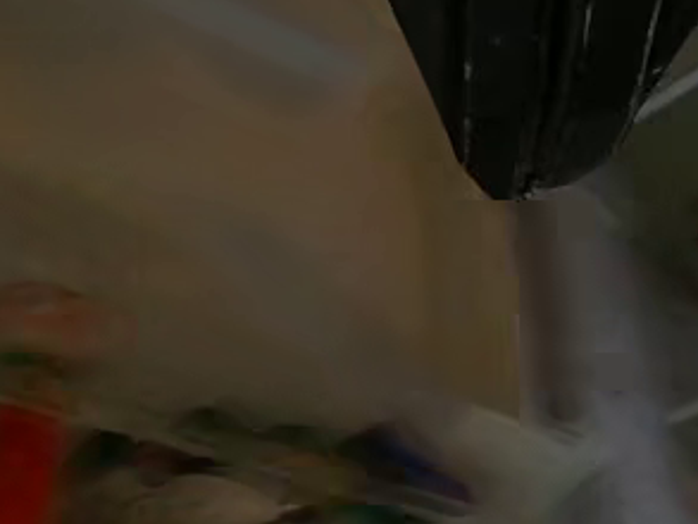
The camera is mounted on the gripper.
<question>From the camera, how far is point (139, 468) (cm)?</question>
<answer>Estimated at 34.9 cm.</answer>
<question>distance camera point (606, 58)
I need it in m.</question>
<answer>Somewhere near 0.082 m.</answer>
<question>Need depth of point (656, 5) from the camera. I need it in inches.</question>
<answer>That's 3.1 in.</answer>
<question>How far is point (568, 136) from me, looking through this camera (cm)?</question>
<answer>Depth: 9.1 cm.</answer>
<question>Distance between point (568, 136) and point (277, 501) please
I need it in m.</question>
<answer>Best guess: 0.284 m.</answer>
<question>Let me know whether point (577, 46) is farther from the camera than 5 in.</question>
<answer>No.</answer>
